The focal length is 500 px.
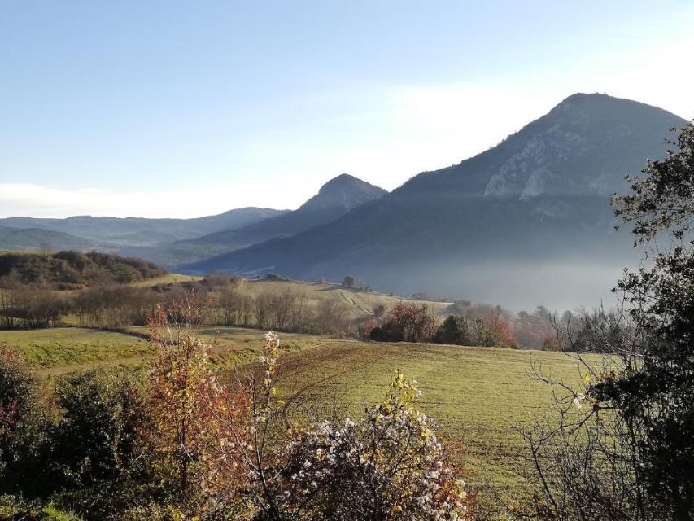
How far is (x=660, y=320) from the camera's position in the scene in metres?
8.95

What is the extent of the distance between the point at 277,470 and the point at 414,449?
2476 mm

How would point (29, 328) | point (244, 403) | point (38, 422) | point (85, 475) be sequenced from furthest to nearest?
point (29, 328), point (38, 422), point (85, 475), point (244, 403)

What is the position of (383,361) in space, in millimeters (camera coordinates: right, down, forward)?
(3427, 9296, 45899)

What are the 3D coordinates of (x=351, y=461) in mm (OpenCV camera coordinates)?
(76, 2872, 7114)

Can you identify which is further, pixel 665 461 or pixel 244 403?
pixel 244 403

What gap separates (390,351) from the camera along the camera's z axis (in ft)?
170

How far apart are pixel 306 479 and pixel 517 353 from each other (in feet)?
165

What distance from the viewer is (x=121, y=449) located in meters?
13.5

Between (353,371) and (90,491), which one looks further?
(353,371)

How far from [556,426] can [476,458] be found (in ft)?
19.7

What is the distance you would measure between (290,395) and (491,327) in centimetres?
4163

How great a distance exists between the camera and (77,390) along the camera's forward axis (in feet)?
45.1

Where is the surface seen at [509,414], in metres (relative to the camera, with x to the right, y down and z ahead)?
(9.16, 8.66, 27.67)

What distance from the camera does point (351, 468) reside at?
6.97 metres

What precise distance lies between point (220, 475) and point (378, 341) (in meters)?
54.3

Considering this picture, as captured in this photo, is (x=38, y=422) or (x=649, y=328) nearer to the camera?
(x=649, y=328)

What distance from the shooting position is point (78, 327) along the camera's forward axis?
6633cm

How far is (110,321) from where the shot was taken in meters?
74.6

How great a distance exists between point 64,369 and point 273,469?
30.3m

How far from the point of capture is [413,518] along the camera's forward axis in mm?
7116

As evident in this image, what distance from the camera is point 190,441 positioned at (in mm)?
10789

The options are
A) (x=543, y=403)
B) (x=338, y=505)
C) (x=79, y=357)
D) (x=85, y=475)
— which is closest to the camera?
(x=338, y=505)
